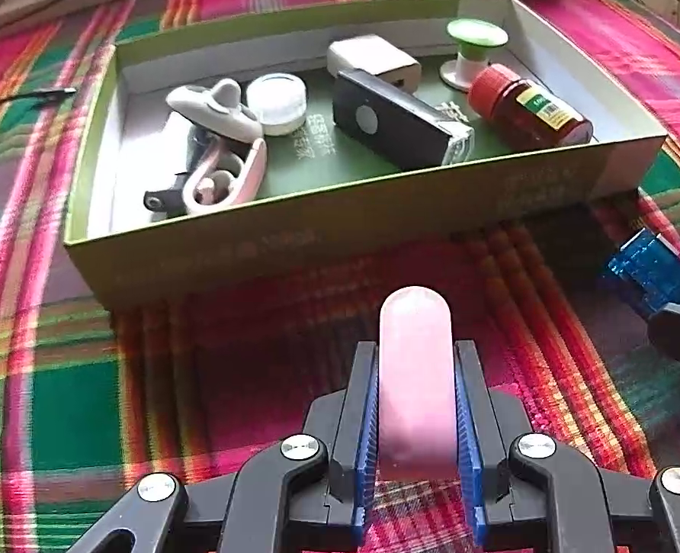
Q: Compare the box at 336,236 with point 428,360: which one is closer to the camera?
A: Point 428,360
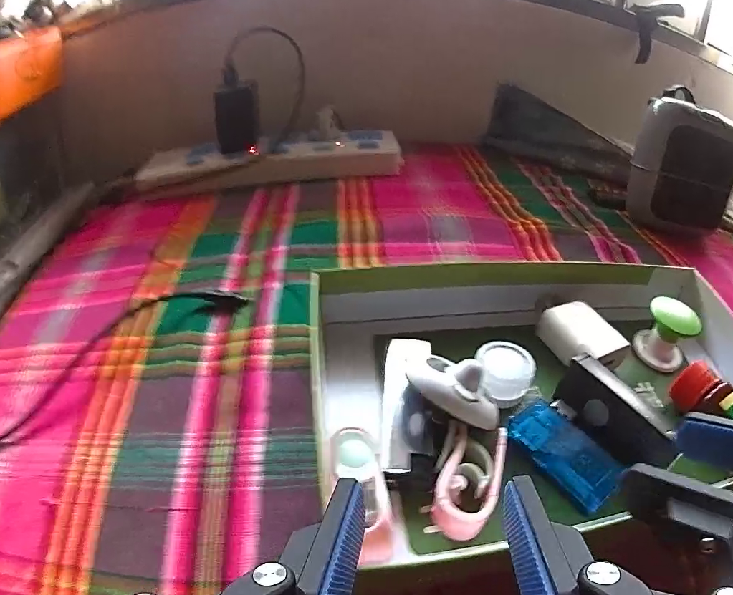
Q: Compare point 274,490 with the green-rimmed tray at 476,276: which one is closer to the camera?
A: Point 274,490
